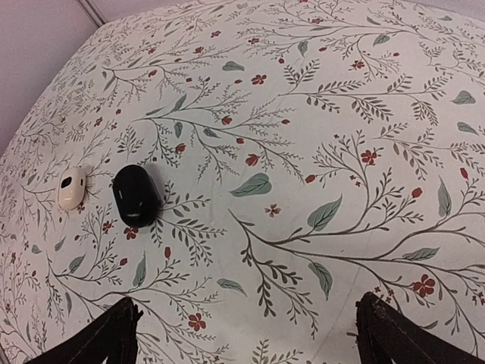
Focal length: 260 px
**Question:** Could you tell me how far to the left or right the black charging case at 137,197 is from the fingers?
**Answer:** About 92mm left, I think.

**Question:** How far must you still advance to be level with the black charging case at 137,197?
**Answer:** 121mm from the fingertips.

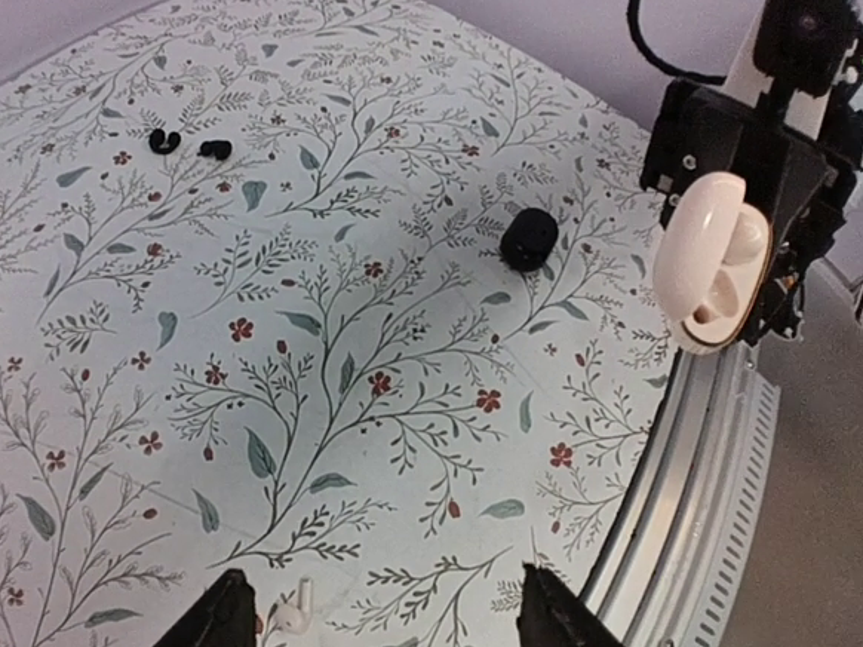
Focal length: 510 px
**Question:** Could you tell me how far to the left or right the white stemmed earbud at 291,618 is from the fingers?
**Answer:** About 52mm left, I think.

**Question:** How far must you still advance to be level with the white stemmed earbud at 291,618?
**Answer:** 91mm from the fingertips.

